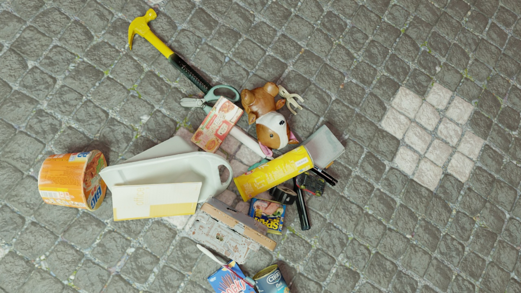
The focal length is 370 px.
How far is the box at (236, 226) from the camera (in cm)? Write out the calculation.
Endpoints: (197, 211), (272, 250)
Physical span ≈ 20.0 cm
Span in the image = sqrt((272 - 197)^2 + (250 - 211)^2) = 85 px
Distance = focal length * physical span / span in the image = 370 * 20.0 / 85 = 87.1 cm
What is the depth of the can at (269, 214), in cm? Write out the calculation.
Endpoints: (247, 213), (283, 220)
Physical span ≈ 10.0 cm
Span in the image = sqrt((283 - 247)^2 + (220 - 213)^2) = 37 px
Distance = focal length * physical span / span in the image = 370 * 10.0 / 37 = 100.0 cm
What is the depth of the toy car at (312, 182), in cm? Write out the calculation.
Endpoints: (295, 177), (323, 190)
Physical span ≈ 8.9 cm
Span in the image = sqrt((323 - 295)^2 + (190 - 177)^2) = 31 px
Distance = focal length * physical span / span in the image = 370 * 8.9 / 31 = 106.2 cm
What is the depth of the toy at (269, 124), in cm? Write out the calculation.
Endpoints: (245, 88), (269, 156)
Physical span ≈ 20.3 cm
Span in the image = sqrt((269 - 245)^2 + (156 - 88)^2) = 72 px
Distance = focal length * physical span / span in the image = 370 * 20.3 / 72 = 104.3 cm
